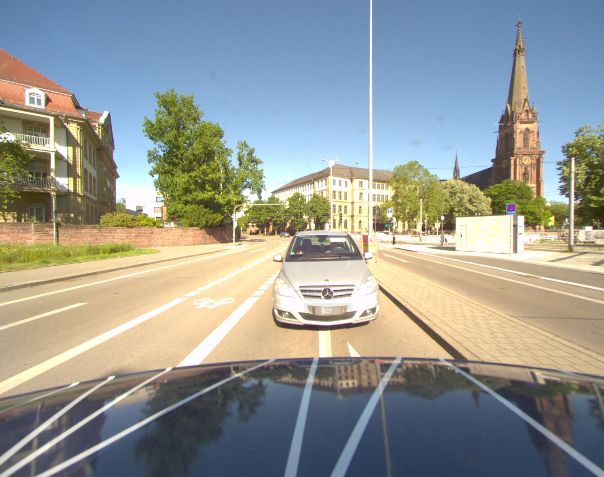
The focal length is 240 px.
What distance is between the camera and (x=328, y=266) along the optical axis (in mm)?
4383

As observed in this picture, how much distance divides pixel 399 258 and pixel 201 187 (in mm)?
27857

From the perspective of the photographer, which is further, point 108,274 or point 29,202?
point 29,202

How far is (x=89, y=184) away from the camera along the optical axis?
3610 cm

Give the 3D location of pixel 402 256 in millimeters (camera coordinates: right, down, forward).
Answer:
(6932, 1222, 16348)

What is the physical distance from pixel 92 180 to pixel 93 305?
41723 millimetres

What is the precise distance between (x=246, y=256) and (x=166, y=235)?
14.7 m

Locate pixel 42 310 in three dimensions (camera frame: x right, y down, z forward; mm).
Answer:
(-6208, 1715, 6320)

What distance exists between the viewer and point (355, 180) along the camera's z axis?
78306 mm

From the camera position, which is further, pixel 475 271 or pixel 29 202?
pixel 29 202

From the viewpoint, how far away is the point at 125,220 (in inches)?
975

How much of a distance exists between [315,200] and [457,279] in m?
61.1

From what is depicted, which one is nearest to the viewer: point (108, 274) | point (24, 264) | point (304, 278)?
point (304, 278)

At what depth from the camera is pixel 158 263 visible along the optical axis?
14.9 metres

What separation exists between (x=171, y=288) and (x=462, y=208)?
70.9m

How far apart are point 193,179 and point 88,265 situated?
2056cm

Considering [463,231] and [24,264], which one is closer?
[24,264]

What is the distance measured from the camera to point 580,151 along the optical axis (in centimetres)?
3923

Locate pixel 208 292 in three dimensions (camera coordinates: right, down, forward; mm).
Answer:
(-2712, 1586, 7417)

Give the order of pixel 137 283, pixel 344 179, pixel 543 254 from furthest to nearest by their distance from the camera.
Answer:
pixel 344 179 → pixel 543 254 → pixel 137 283

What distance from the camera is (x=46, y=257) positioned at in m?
13.6

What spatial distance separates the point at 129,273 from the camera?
39.2 feet

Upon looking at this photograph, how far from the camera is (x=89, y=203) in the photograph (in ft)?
117
